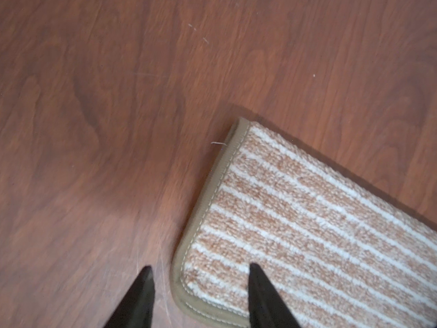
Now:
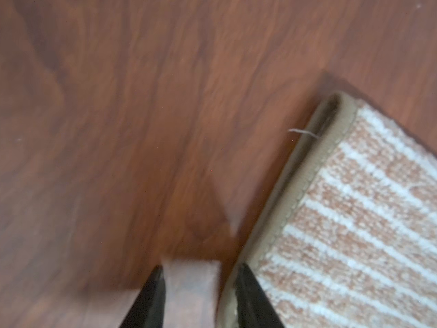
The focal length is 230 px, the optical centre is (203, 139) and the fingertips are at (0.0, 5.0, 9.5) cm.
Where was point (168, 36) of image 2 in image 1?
[158, 104]
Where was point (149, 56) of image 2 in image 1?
[147, 115]
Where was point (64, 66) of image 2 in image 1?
[99, 124]
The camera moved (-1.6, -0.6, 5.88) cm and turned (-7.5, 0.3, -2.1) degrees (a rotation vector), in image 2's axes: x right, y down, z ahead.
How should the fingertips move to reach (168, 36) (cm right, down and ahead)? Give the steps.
Same point in image 1: (158, 104)
Lens distortion: small, but non-square pixels can throw off triangulation
Depth ≈ 8.4 cm
Right of the camera ≈ -1.3 cm
Down from the camera ≈ -3.5 cm
Offset = (right, down, depth) - fingertips = (-1.3, -3.5, 8.4) - (0.0, 5.0, 9.5) = (-1.3, -8.5, -1.1) cm
Between the fingers? no
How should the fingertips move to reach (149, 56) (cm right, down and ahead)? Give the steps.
Same point in image 1: (147, 115)
Lens distortion: small, but non-square pixels can throw off triangulation
Depth ≈ 8.4 cm
Right of the camera = (x - centre x) × depth / focal length = (149 - 203) × 8.4 / 230 = -2.0 cm
Down from the camera = (y - centre y) × depth / focal length = (56 - 139) × 8.4 / 230 = -3.0 cm
Offset = (right, down, depth) - fingertips = (-2.0, -3.0, 8.4) - (0.0, 5.0, 9.5) = (-2.0, -8.0, -1.1) cm
Between the fingers? no
